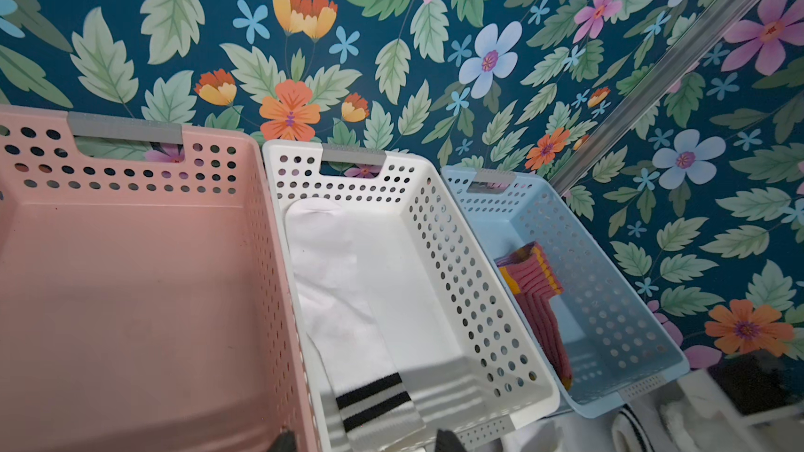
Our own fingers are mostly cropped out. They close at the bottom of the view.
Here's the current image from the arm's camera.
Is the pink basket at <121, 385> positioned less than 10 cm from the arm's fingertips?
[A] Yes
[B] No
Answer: B
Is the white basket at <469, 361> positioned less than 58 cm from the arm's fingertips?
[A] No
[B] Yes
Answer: B
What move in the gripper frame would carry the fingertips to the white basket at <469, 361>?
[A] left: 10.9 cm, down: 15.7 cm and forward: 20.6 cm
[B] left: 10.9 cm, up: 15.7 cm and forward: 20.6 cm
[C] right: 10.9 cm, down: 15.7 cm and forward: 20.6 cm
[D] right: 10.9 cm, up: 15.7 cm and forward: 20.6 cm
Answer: C
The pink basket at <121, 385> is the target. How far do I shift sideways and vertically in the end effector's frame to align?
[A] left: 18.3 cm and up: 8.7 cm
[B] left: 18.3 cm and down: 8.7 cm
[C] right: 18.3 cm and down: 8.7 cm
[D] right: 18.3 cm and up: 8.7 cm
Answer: B
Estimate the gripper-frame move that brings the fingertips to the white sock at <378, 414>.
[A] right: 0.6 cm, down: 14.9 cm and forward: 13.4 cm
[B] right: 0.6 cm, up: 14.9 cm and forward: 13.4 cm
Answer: A
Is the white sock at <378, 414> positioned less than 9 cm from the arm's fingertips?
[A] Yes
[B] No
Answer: B
